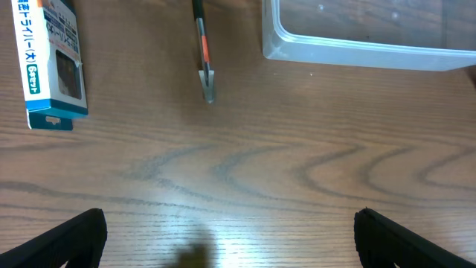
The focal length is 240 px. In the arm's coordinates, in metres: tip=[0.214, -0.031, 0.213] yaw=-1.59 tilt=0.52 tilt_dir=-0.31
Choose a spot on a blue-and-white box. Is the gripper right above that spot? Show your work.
Blue-and-white box: at (43, 17)
Spot straight below the gripper: (211, 167)
Offset right in the picture ≈ -0.162 m
Offset up in the picture ≈ 0.148 m
Picture right, in the arm's axes = (cos(yaw), sin(yaw)) = (cos(-1.59), sin(-1.59)) = (-0.019, -1.000)
Picture up, in the arm's axes = (-sin(yaw), cos(yaw)) = (1.000, -0.019)
Move = offset right · picture right + offset up · picture up = -0.162 · (-0.019, -1.000) + 0.148 · (1.000, -0.019) = (0.151, 0.159) m
Target = tip + move = (0.214, -0.031) + (0.151, 0.159) = (0.365, 0.128) m
Length of the move = √(0.151² + 0.159²) = 0.219 m
Lined up (within 0.02 m)? 0.219 ≥ 0.02, so no
